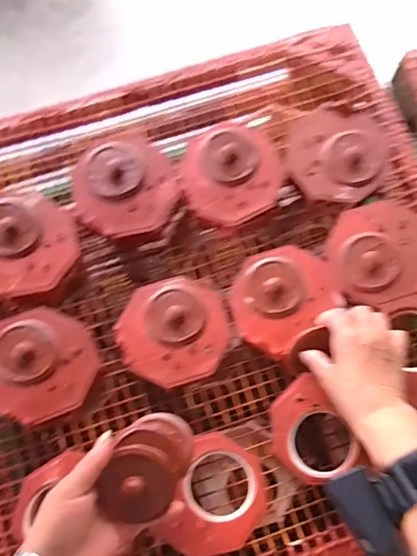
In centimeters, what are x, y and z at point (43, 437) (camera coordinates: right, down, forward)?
(-17.8, 17.4, 47.9)

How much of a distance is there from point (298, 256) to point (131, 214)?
194 mm

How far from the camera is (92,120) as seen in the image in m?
0.624

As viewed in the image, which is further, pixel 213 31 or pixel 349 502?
pixel 213 31

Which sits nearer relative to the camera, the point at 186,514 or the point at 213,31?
the point at 186,514

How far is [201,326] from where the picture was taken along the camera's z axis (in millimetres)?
495

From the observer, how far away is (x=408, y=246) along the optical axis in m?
0.515

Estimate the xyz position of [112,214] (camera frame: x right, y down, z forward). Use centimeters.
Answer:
(-10.6, -6.3, 54.9)

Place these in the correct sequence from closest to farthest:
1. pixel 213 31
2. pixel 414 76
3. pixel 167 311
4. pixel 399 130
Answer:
pixel 167 311
pixel 399 130
pixel 414 76
pixel 213 31

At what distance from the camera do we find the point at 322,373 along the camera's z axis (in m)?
0.432

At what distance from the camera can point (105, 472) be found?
0.357 m

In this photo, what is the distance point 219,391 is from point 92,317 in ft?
0.568

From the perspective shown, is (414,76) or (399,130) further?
(414,76)

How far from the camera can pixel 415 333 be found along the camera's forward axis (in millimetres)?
506

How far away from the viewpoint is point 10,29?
1783 mm

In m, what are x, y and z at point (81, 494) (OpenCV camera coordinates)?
(-0.100, 0.171, 0.338)

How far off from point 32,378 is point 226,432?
0.212m

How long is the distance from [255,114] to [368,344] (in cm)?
35.6

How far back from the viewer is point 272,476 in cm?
47.5

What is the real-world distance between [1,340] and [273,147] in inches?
14.59

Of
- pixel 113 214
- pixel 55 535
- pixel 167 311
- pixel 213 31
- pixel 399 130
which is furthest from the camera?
pixel 213 31

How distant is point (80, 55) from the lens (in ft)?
5.218

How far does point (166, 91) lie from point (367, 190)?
0.923 feet
